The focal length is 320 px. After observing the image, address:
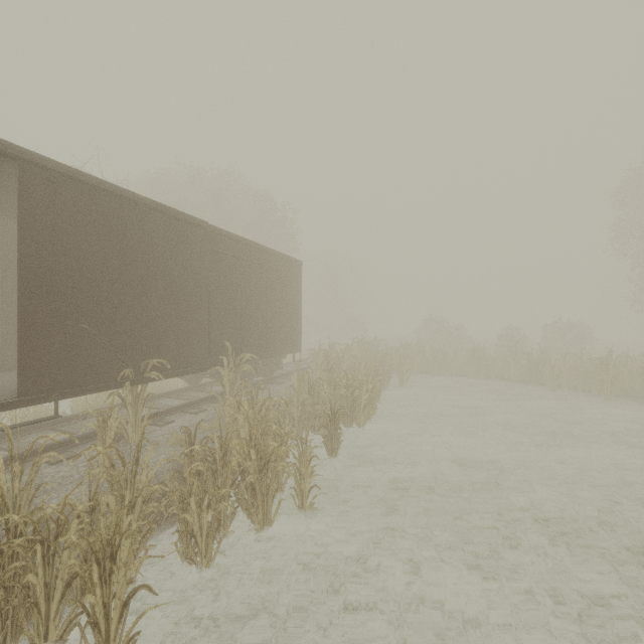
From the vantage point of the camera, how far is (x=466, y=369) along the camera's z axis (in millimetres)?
18484

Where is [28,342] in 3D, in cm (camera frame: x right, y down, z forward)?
(-426, 30, 467)

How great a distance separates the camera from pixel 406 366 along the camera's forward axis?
14992 millimetres

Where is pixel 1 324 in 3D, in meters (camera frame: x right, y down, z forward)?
(-6.97, 0.05, 7.00)

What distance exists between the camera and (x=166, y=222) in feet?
22.7

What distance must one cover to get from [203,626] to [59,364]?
4156mm

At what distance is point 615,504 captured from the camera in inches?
232

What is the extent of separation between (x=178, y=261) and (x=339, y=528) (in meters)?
6.22

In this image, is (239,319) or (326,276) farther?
(326,276)

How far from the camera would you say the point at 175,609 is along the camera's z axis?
379cm

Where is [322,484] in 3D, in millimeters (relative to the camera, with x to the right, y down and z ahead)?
(10, 3336, 6609)

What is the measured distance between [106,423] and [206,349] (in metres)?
3.20

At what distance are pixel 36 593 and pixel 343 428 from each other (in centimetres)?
774

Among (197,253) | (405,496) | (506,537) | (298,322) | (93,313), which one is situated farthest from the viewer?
(298,322)

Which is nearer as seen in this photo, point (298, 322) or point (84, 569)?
point (84, 569)

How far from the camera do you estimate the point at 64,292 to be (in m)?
5.11

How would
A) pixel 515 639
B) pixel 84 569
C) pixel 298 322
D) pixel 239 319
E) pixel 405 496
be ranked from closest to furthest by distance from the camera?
pixel 84 569
pixel 515 639
pixel 405 496
pixel 239 319
pixel 298 322

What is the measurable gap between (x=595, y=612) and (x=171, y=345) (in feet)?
25.7

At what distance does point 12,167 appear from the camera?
5.48 metres

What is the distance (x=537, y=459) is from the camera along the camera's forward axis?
25.4 feet

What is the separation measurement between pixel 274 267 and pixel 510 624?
9.80 metres

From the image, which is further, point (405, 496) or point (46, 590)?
point (405, 496)

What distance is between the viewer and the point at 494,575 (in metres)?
4.32
